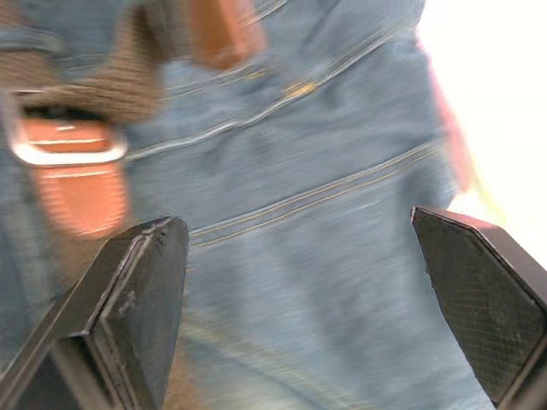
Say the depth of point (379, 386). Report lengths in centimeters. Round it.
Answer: about 21 centimeters
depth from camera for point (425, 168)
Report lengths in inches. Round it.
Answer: about 9 inches
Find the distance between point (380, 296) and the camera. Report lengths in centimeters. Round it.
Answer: about 21 centimeters
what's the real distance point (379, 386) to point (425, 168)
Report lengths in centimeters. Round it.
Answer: about 14 centimeters
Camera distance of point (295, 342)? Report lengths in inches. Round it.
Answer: about 8 inches
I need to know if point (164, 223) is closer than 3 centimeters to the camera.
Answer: no
